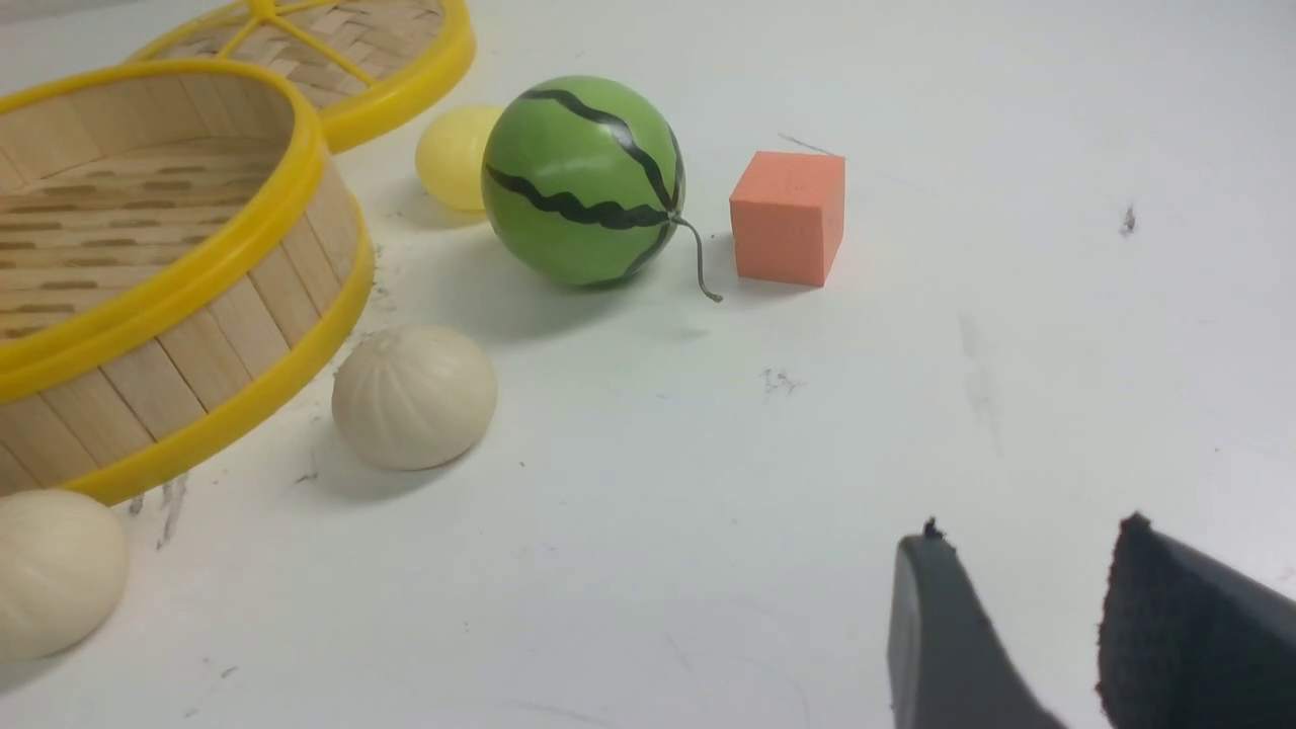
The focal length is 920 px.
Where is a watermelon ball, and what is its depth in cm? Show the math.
Pixel: (582, 165)
Edge pixels: (555, 78), (610, 282)
Size in the image = sqrt((610 - 555)^2 + (282 - 78)^2) = 211 px
Actual size: about 7.5 cm
Depth = focal length * actual size / size in the image = 920 * 7.5 / 211 = 32.7 cm
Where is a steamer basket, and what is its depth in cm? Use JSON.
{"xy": [205, 175], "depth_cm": 42.2}
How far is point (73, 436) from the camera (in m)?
0.30
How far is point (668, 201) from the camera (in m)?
0.34
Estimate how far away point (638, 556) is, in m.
0.28
